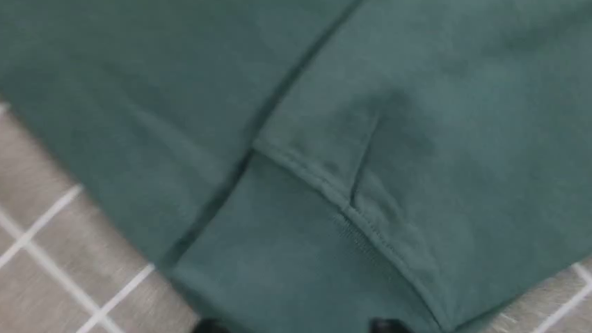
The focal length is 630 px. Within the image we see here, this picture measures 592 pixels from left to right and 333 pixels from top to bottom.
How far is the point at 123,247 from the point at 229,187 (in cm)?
4.6

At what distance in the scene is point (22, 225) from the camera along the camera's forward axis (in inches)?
9.23

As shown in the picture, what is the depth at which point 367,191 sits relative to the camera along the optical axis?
9.28 inches

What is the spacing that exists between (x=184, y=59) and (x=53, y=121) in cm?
5.3

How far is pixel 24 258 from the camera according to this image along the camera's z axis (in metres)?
0.235

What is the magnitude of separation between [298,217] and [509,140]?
8.3 centimetres

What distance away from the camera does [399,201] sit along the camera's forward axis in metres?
0.237

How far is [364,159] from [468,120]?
0.041m

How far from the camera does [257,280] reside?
23.4 cm

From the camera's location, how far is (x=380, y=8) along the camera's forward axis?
233 millimetres

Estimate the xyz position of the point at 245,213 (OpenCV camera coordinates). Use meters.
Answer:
(-0.019, 0.018, 0.235)

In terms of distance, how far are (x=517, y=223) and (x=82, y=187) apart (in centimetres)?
16.4

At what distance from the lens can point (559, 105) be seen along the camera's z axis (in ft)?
0.771

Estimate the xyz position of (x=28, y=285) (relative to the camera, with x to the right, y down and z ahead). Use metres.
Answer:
(-0.102, 0.045, 0.235)

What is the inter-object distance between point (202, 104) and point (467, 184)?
10.3 centimetres

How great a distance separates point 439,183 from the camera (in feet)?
0.777

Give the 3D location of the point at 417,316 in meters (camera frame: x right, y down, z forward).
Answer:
(0.047, 0.058, 0.239)

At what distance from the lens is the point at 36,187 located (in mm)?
234
